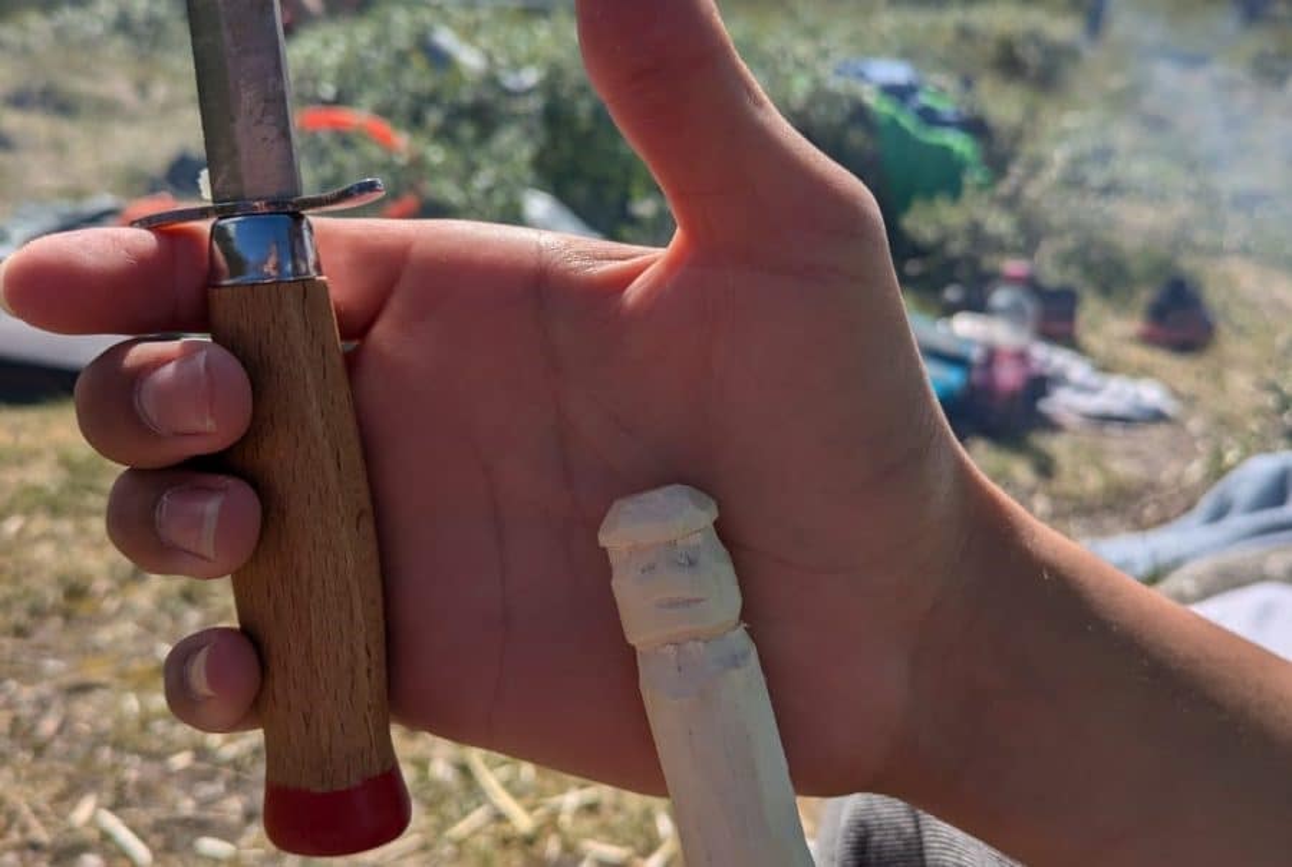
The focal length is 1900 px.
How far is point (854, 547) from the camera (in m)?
0.356
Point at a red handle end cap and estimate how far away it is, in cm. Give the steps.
Location: (338, 817)
Endpoints: (264, 826), (411, 807)
Span in pixels = √((411 - 264)² + (826 - 807)²) = 148 px
Real span ≈ 2.5 cm
Depth = focal length × real span / span in pixels = 1900 × 2.5 / 148 = 32.1 cm
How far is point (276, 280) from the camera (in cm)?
31.6
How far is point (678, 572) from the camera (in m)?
0.318
